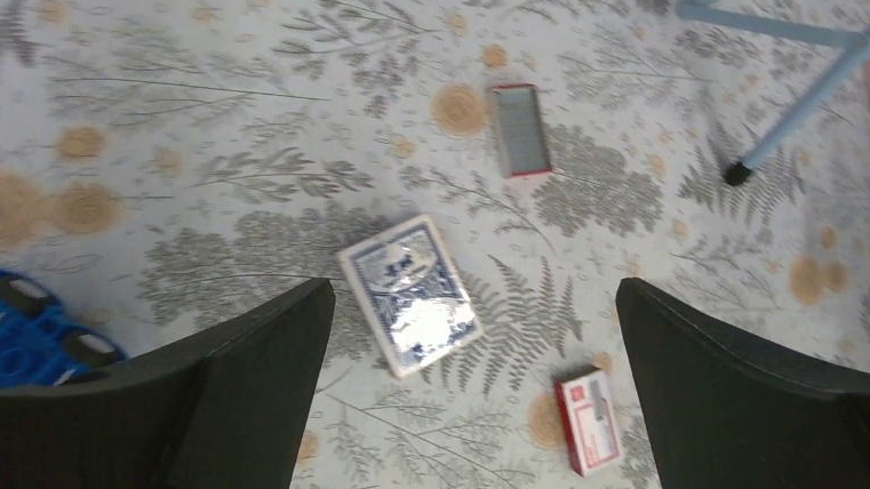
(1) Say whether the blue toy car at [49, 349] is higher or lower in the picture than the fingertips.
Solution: lower
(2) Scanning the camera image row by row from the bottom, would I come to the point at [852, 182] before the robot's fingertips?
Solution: no
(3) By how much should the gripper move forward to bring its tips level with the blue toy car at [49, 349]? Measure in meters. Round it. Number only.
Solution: 0.02
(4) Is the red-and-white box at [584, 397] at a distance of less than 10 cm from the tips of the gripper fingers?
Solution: no
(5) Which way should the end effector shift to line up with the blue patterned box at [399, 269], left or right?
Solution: left
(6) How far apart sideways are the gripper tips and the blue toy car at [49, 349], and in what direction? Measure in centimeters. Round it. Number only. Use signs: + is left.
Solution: 21
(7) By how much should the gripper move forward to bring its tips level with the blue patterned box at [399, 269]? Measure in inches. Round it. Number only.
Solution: 4
